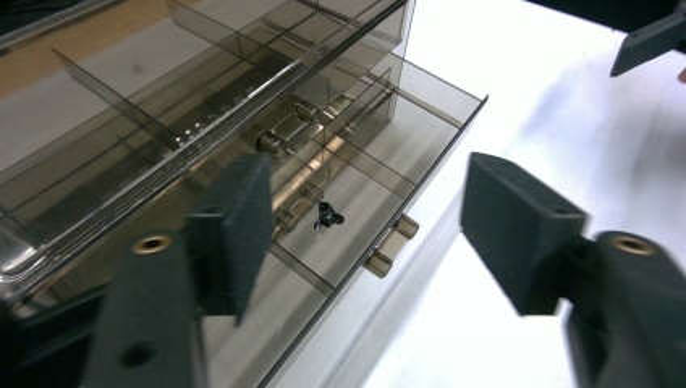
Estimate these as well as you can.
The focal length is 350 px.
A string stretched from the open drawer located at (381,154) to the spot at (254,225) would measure 19.3 centimeters.
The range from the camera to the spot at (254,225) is 8.8 centimeters.
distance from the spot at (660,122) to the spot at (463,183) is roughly 19.3 centimeters
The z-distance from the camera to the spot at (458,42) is 35.6 centimeters.
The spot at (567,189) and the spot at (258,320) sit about 23.2 centimeters from each other.
